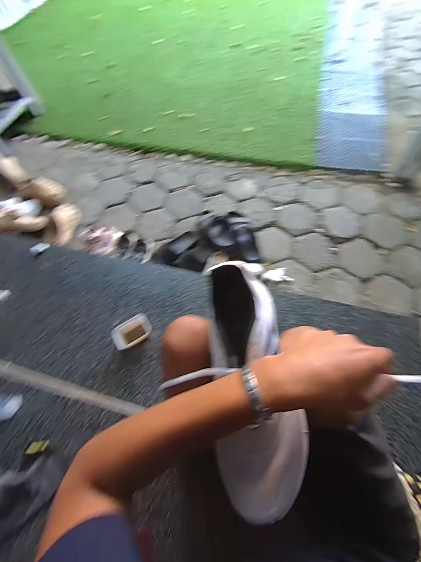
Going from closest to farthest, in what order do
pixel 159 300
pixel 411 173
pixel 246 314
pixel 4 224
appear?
pixel 246 314 → pixel 159 300 → pixel 4 224 → pixel 411 173

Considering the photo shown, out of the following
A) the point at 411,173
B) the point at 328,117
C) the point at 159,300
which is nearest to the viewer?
the point at 159,300

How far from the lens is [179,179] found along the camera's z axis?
145.5 centimetres

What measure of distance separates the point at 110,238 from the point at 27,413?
0.769m

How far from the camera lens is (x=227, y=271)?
319 mm

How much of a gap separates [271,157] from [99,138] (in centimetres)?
110.7

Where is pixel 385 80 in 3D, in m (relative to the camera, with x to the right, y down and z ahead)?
(1.150, -1.321, 1.623)

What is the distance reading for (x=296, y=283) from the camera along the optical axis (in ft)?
3.457

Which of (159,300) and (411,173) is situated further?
(411,173)

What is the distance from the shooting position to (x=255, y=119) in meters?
1.637

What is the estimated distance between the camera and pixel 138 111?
1.692 meters

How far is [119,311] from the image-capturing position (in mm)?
917

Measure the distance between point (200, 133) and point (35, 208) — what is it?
1067 millimetres

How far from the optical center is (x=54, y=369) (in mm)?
850

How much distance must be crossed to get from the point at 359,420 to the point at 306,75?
7.690ft

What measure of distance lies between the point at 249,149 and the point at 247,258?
0.827 metres

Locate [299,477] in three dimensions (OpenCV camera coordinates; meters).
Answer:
(0.103, 0.229, 0.287)

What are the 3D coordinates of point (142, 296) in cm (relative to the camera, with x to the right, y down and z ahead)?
(-26.1, 5.8, 95.2)

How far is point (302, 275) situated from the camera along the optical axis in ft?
3.545

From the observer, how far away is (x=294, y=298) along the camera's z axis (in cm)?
88.7

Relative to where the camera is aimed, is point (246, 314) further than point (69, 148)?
No

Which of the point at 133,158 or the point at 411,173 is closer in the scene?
the point at 411,173

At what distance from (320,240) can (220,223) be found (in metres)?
0.482
